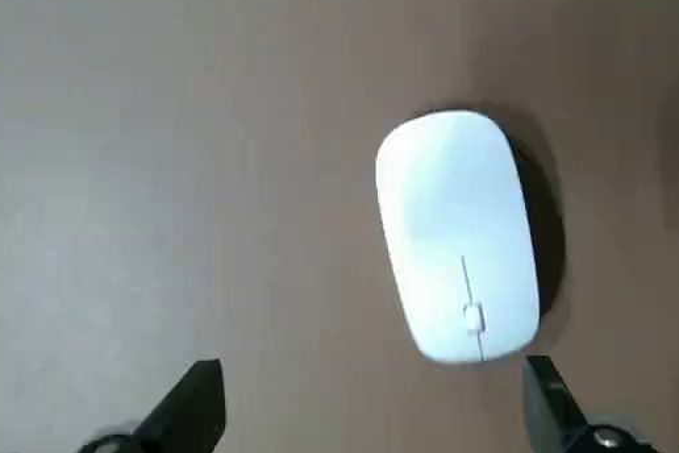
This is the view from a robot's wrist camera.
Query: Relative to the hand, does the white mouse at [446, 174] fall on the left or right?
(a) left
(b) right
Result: b
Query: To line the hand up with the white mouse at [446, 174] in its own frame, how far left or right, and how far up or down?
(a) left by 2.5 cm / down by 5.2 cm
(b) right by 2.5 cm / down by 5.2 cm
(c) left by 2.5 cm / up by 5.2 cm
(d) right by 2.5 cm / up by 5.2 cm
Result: d
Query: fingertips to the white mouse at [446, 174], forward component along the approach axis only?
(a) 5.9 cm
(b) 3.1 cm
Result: a
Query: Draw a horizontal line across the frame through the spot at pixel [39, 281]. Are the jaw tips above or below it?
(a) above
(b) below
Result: b
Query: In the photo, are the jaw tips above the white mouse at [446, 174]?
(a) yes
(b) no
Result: b
